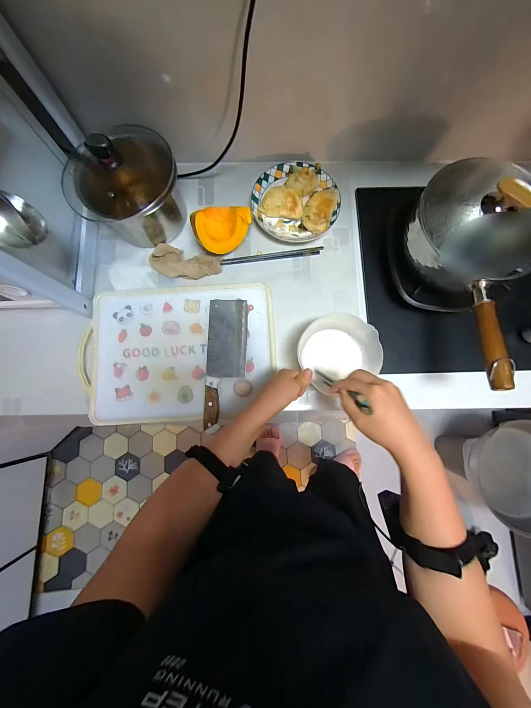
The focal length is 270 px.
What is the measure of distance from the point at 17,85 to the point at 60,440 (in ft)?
3.672

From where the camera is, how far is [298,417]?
1282 mm

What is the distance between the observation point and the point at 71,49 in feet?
1.550

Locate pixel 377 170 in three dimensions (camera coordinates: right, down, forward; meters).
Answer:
(0.285, -0.468, 0.679)

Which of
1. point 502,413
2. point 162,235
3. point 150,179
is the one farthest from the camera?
point 502,413

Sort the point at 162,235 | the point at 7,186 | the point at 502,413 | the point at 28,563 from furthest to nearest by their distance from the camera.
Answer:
the point at 502,413
the point at 28,563
the point at 162,235
the point at 7,186

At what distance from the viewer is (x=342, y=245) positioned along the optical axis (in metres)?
0.617

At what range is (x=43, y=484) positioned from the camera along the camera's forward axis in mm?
1088

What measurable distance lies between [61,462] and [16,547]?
0.311m

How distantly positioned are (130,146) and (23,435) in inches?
38.74

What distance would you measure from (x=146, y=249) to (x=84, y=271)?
0.140 metres

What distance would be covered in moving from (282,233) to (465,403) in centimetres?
107.6

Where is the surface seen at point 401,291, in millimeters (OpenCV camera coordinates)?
(274, -126, 538)

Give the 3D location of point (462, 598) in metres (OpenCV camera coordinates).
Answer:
(0.204, 0.254, 0.277)

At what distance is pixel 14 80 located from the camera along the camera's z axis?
17.38 inches

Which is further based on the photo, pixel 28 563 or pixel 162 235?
pixel 28 563

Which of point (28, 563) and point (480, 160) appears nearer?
point (480, 160)

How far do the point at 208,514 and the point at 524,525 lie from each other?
47.45 inches

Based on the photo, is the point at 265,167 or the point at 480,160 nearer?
the point at 480,160

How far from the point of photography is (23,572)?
970mm

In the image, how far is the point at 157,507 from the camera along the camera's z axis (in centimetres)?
32.6

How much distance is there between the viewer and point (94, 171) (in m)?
0.524

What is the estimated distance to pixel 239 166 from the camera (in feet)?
2.121
